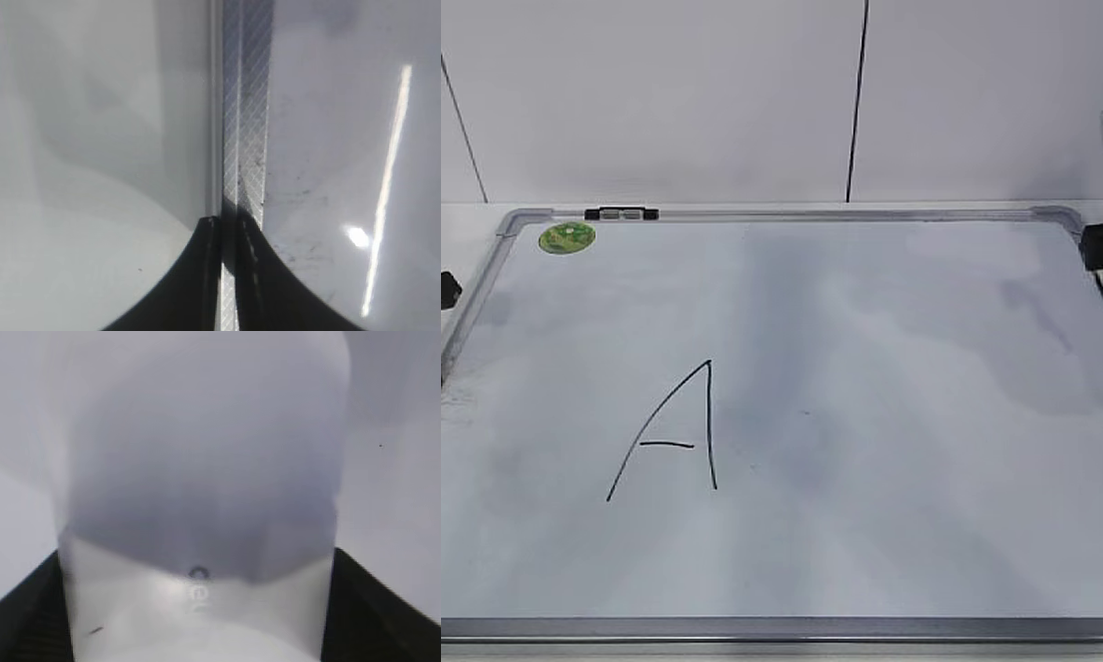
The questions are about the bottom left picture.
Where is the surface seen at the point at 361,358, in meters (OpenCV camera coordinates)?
(0.068, -0.066, 0.221)

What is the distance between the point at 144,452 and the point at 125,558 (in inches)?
0.99

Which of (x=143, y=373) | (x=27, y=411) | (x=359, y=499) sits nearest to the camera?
(x=143, y=373)

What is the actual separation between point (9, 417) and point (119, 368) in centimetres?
13.2

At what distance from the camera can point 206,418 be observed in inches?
3.82

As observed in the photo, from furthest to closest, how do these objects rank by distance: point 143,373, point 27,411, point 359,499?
1. point 359,499
2. point 27,411
3. point 143,373

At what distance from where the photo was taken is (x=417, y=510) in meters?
0.249

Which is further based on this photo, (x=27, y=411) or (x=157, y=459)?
(x=27, y=411)

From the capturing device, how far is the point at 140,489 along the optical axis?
10.0 centimetres

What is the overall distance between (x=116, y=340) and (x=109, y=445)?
0.072 feet

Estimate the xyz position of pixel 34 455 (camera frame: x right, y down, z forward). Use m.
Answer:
(-0.087, -0.019, 0.211)

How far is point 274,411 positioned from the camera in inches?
3.86

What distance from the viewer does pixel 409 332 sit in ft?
0.726

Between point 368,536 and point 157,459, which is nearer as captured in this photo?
point 157,459

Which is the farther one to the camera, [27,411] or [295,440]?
[27,411]

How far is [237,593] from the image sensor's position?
4.30 inches

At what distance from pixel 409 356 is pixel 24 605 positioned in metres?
0.208

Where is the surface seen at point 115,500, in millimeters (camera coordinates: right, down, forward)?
(-23, 1, 100)

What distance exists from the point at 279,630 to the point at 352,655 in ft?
0.079

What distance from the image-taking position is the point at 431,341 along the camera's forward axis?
224 mm

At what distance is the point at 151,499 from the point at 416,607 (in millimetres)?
217

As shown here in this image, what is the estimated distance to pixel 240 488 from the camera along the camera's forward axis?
0.101 m

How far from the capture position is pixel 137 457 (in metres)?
0.098
